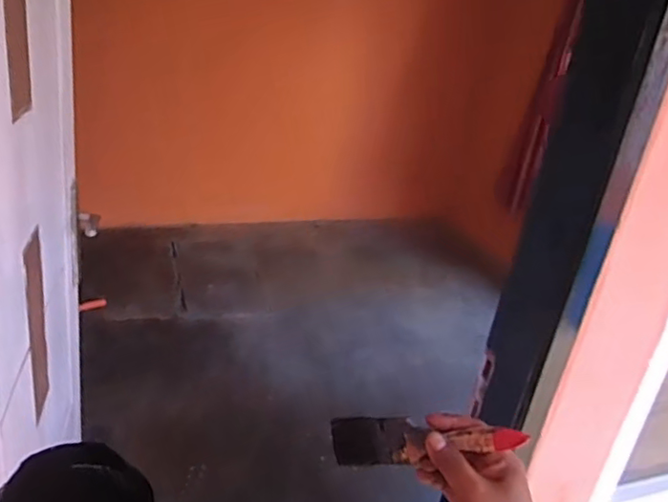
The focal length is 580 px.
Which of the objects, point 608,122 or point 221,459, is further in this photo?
point 221,459

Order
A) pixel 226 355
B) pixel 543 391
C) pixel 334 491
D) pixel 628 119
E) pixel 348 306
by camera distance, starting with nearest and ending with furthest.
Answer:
pixel 628 119
pixel 543 391
pixel 334 491
pixel 226 355
pixel 348 306

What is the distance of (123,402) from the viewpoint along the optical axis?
1963 millimetres

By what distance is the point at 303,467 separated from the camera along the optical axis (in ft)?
6.086

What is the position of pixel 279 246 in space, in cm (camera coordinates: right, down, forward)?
(-27.6, -2.3, 292.2)

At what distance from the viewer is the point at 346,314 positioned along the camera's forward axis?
2.716 meters

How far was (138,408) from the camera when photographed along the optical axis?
6.476 feet

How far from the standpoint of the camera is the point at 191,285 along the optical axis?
277.7cm

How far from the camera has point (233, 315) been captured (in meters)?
2.557

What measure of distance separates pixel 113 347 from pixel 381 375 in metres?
1.000

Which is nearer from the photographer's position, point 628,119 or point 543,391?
point 628,119

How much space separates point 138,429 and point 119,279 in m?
0.957

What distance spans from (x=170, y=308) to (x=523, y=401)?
2.008 metres

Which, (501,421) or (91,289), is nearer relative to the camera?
(501,421)

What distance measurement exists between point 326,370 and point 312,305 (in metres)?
0.494

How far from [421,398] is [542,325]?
1.333m

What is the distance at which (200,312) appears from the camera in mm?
2570

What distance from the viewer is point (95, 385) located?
1.956 m

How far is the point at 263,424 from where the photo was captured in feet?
6.925

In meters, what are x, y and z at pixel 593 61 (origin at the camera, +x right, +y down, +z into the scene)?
(0.288, -0.211, 0.668)

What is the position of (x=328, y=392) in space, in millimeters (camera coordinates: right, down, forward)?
(-24, 532, 2206)

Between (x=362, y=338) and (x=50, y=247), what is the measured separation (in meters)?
1.632

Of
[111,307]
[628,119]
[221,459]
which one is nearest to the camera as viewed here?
[628,119]
